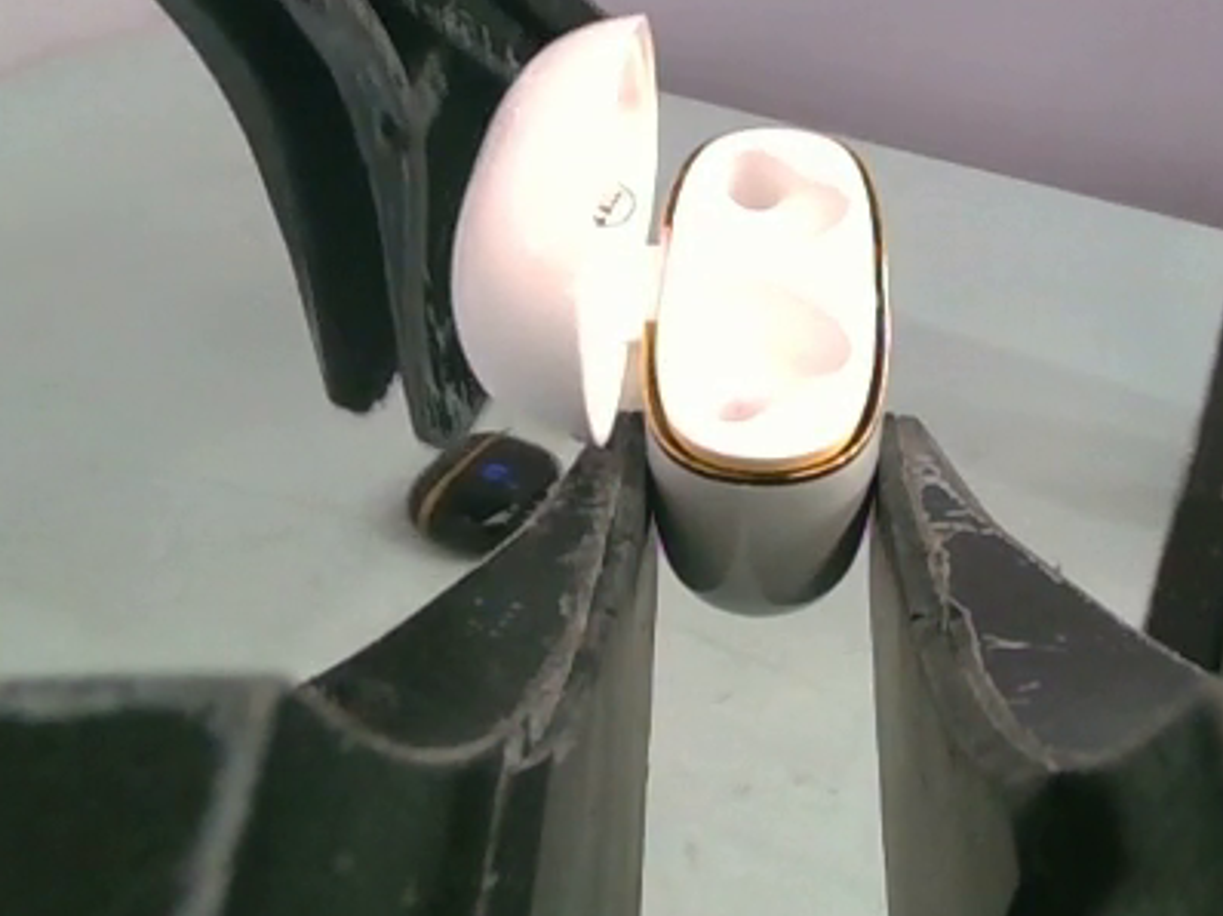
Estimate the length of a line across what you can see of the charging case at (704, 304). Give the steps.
Real span: about 4.9 cm
Endpoints: (501, 105), (874, 471)
Span in the image = sqrt((874 - 501)^2 + (471 - 105)^2) = 523 px
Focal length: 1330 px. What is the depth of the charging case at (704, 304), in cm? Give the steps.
Distance from the camera = focal length * real span / span in the image = 1330 * 4.9 / 523 = 12.5 cm
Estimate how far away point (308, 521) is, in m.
0.462
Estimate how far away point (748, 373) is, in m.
0.120
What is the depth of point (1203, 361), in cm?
62.6
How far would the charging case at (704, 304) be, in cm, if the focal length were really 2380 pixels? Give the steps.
Distance from the camera = focal length * real span / span in the image = 2380 * 4.9 / 523 = 22.3 cm
